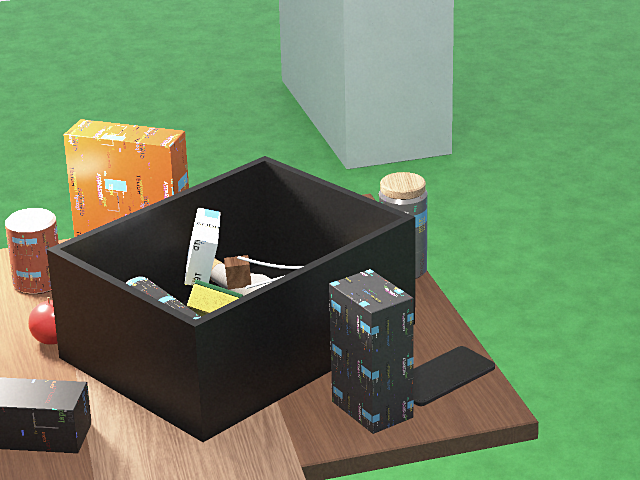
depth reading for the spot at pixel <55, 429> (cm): 205
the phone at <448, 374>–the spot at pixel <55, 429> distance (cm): 52
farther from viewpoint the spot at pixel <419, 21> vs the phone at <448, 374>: spot at pixel <419, 21>
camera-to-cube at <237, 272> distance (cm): 226
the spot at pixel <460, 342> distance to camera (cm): 228
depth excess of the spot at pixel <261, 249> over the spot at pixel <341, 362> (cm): 38
